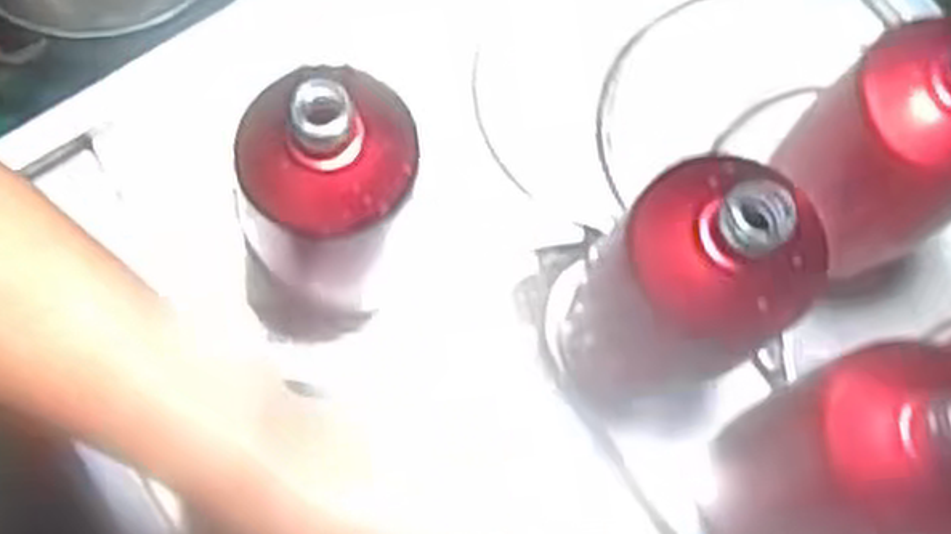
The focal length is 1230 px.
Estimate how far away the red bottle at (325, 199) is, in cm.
58.0
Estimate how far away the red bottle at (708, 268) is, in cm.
56.5
